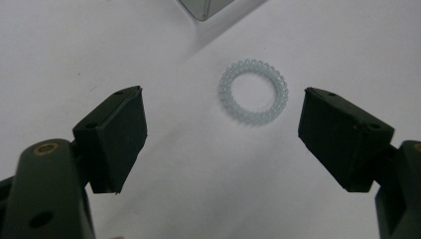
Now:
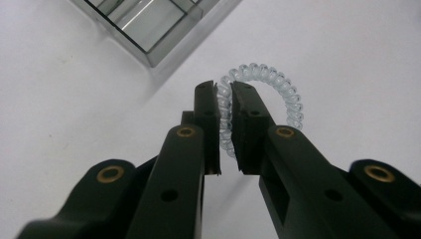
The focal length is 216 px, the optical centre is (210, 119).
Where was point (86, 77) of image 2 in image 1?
[129, 20]
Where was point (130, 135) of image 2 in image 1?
[165, 90]
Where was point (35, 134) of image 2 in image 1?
[63, 69]
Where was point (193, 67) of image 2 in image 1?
[244, 31]
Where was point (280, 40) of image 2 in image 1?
[340, 21]
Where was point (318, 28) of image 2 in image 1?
[382, 16]
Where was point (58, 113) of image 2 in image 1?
[92, 51]
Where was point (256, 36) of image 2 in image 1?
[315, 12]
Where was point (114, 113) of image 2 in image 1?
[152, 62]
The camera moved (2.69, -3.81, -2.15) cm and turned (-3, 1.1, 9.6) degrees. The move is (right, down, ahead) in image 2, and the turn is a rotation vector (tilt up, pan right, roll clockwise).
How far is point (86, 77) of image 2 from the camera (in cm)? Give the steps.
In image 1: (129, 20)
Lens distortion: small
With the camera's turn undone = (129, 20) rotated by (3, -1.1, -9.6) degrees = (105, 21)
Parallax in y = 21 - 77 = -56 px
Pixels from centre = 21 - 119 = -98 px
Depth = (focal length * move down - pixels from centre * move ahead) / parallax = (216 * (-3.81) - (-98) * (-2.15)) / (-56) = (-822.96 - 210.7) / (-56) = -1033.66 / (-56) = 18.5 cm
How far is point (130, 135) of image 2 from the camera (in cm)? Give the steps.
In image 1: (165, 90)
Lens distortion: small
With the camera's turn undone = (165, 90) rotated by (3, -1.1, -9.6) degrees = (155, 87)
Parallax in y = 87 - 135 = -48 px
Pixels from centre = 87 - 119 = -32 px
Depth = (focal length * move down - pixels from centre * move ahead) / parallax = (216 * (-3.81) - (-32) * (-2.15)) / (-48) = (-822.96 - 68.8) / (-48) = -891.76 / (-48) = 18.6 cm
